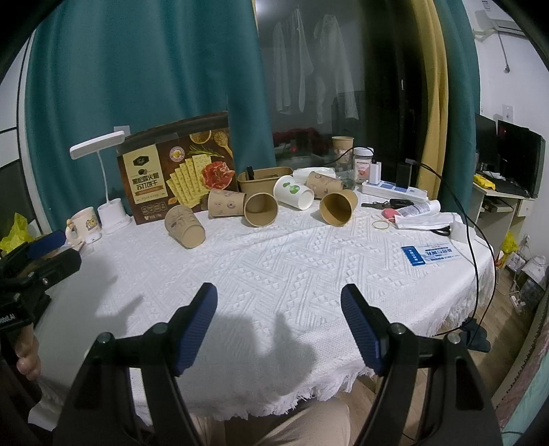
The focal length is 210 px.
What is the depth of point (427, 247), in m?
0.320
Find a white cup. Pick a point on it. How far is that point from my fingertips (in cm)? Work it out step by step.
Where the fingertips would meet: pixel (279, 287), depth ≈ 12.9 cm
White cup: pixel (290, 192), depth ≈ 49.0 cm
Ahead = object depth - fingertip depth = 49.0 - 12.9 = 36.1 cm
Right of the fingertips ≈ 3.0 cm
Down from the fingertips ≈ -12.4 cm
Total distance = sqrt(ahead^2 + right^2 + down^2) = sqrt(36.1^2 + 3.0^2 + (-12.4)^2) = 38.3 cm
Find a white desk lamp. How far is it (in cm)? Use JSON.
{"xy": [113, 215], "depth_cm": 52.0}
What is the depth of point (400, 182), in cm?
50.4
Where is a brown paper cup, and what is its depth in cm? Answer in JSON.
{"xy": [184, 226], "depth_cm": 38.2}
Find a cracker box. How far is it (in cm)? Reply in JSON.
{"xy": [170, 164], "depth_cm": 48.4}
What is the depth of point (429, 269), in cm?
27.5
